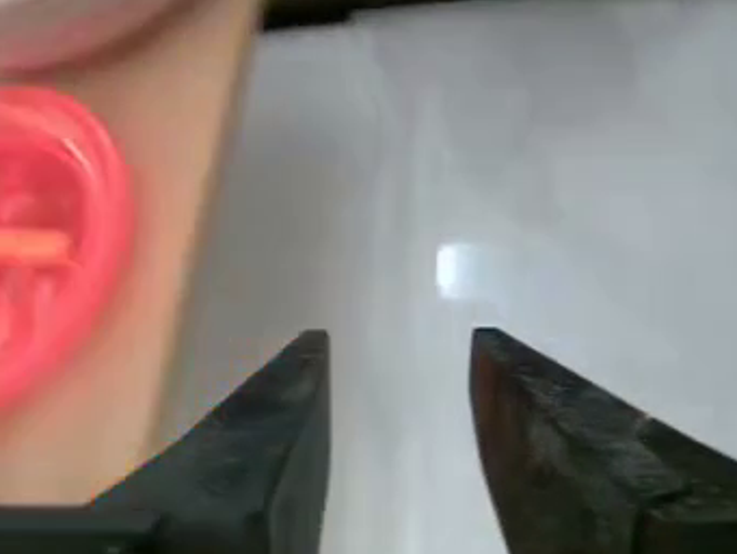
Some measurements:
- farther target (the spot at (668,418), the spot at (238,314)): spot at (238,314)
- the spot at (132,223) depth (millimeters): 280
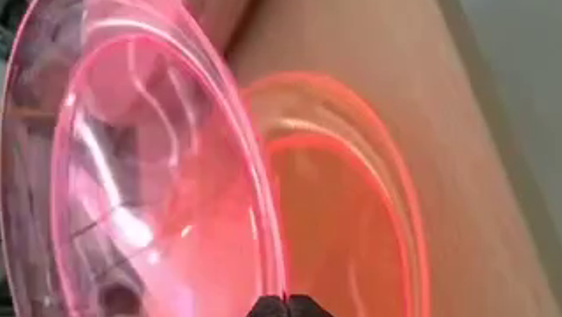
- farther target (the spot at (29,55), the spot at (428,97)): spot at (29,55)
- the spot at (305,14) depth (millimeters): 208
